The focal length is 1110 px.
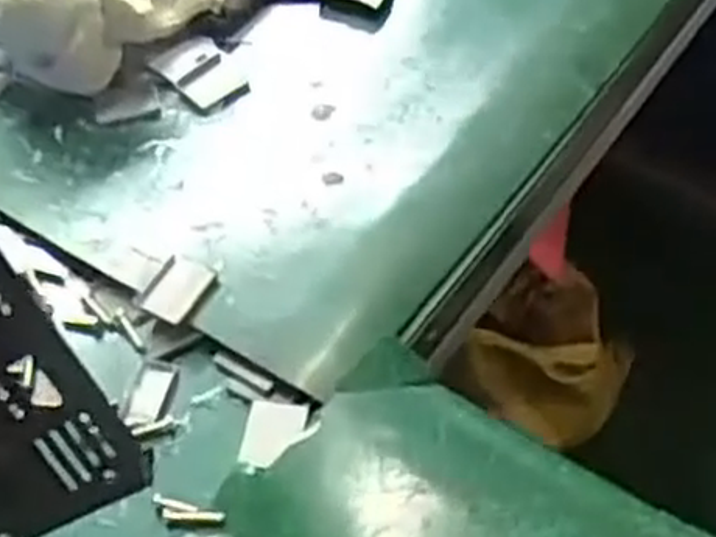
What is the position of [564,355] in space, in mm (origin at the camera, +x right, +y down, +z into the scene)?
(195, 82, 1044)

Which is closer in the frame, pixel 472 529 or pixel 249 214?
pixel 472 529

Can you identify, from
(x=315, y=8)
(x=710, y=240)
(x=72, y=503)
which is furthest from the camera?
(x=710, y=240)

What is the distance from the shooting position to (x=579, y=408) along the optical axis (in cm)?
107.4

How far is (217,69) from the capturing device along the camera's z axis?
0.432 m

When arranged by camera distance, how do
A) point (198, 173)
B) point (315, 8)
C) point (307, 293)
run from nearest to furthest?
point (307, 293), point (198, 173), point (315, 8)

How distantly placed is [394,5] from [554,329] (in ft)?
2.314

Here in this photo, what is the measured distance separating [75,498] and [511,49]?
0.244 metres

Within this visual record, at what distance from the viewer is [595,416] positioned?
1.091 m

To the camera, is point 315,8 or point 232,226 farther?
point 315,8

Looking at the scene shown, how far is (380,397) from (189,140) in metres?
0.134

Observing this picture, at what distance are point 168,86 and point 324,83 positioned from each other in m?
0.061

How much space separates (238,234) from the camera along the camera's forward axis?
37.8cm

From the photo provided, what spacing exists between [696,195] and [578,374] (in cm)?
29.3

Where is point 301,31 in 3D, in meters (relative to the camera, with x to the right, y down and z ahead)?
(-0.023, -0.096, 0.450)

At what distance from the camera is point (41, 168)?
404mm

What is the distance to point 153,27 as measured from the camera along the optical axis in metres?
0.441

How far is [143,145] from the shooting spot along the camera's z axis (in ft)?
1.347

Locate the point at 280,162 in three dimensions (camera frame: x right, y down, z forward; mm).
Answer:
(-28, -38, 402)

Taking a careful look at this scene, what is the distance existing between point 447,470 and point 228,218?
122mm

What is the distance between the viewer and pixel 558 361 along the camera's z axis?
1041 mm

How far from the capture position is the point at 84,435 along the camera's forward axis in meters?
0.290

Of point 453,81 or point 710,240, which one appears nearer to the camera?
point 453,81
